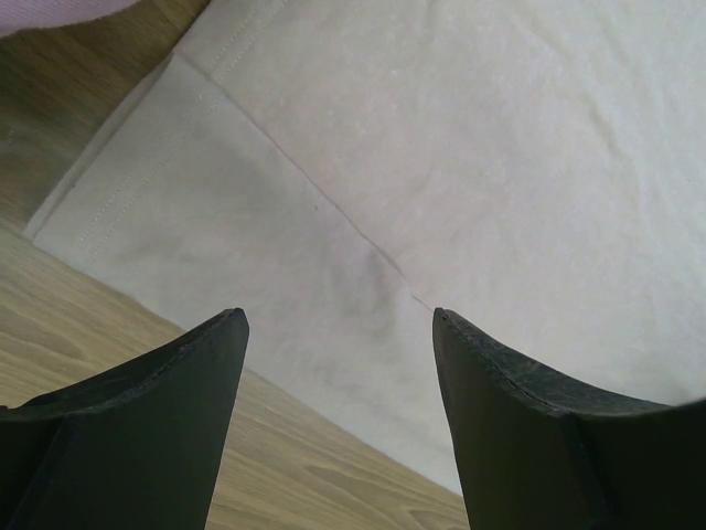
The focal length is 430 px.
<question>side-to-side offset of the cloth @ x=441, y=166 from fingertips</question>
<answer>5.3 cm right.</answer>
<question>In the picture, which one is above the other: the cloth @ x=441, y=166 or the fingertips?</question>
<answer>The cloth @ x=441, y=166.</answer>
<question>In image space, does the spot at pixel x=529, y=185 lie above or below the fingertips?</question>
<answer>Above.</answer>
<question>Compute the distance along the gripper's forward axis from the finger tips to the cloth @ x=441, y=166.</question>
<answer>About 11.1 cm.</answer>
